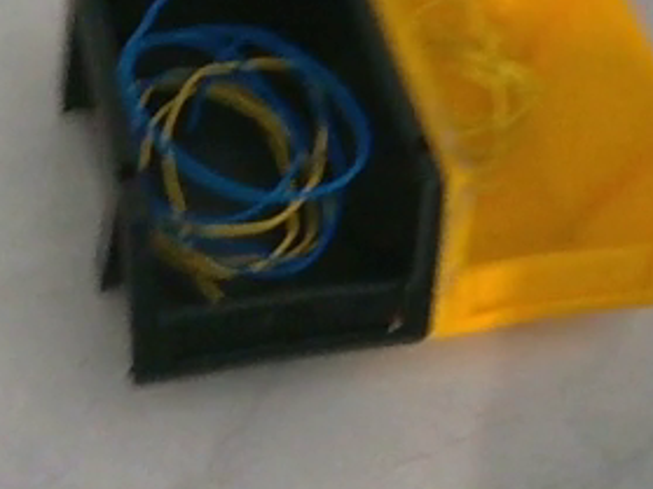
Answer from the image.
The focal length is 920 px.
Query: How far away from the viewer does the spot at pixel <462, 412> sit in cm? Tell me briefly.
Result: Seen from the camera, the spot at pixel <462, 412> lies at a depth of 39.1 cm.
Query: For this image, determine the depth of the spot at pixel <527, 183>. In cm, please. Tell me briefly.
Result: The estimated depth of the spot at pixel <527, 183> from the camera is 46.4 cm.
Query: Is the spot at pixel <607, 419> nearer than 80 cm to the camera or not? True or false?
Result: True.
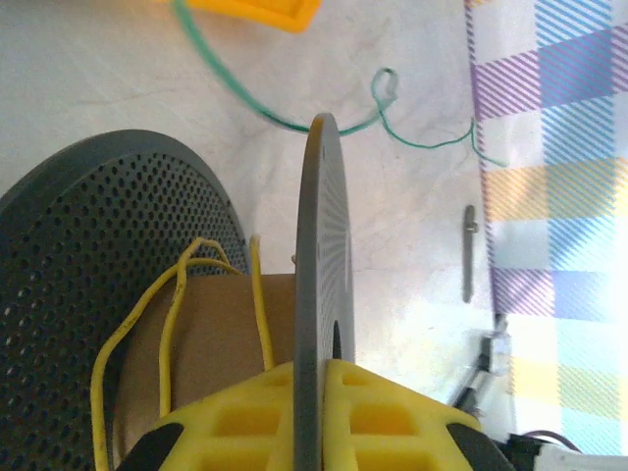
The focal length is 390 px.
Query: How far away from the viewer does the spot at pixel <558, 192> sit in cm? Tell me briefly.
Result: Seen from the camera, the spot at pixel <558, 192> lies at a depth of 60.5 cm.
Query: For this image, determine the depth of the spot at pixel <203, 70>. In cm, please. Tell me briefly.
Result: The estimated depth of the spot at pixel <203, 70> from the camera is 21.9 cm.
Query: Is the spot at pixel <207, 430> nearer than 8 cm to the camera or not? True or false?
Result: True.
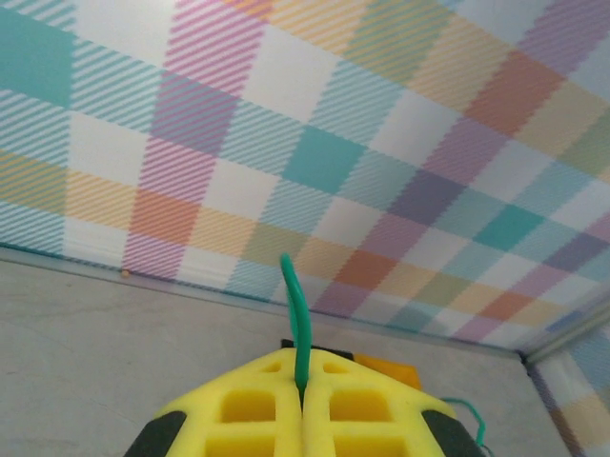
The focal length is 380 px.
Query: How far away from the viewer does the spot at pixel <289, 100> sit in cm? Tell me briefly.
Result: Seen from the camera, the spot at pixel <289, 100> lies at a depth of 44.2 cm.
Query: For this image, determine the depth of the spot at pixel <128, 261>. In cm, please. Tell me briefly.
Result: The estimated depth of the spot at pixel <128, 261> from the camera is 60.6 cm.
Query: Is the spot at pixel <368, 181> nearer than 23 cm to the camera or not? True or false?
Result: False.
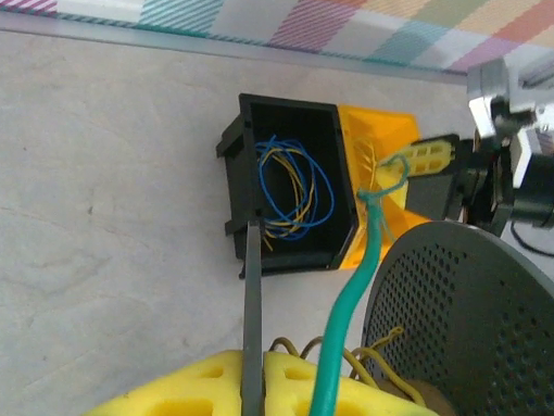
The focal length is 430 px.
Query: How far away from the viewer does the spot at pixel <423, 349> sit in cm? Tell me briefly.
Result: Seen from the camera, the spot at pixel <423, 349> lies at a depth of 15.5 cm.
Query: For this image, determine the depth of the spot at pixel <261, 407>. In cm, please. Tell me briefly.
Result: The estimated depth of the spot at pixel <261, 407> from the camera is 6.9 cm.
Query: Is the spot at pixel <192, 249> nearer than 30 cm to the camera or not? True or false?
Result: False.
